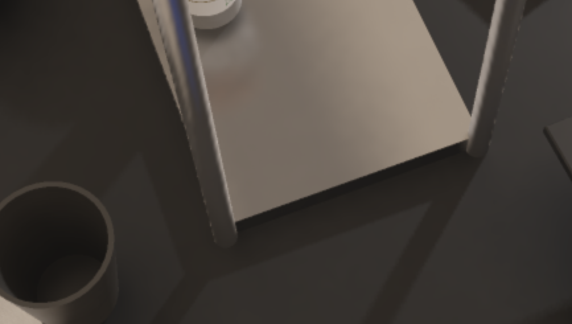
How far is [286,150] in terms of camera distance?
69.3cm

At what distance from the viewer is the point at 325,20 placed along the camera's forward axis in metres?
0.73

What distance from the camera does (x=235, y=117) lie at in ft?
2.31

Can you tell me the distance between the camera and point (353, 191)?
27.45 inches

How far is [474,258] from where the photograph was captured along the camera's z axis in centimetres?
67.5

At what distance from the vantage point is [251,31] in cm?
73.0

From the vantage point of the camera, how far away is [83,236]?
0.66 meters
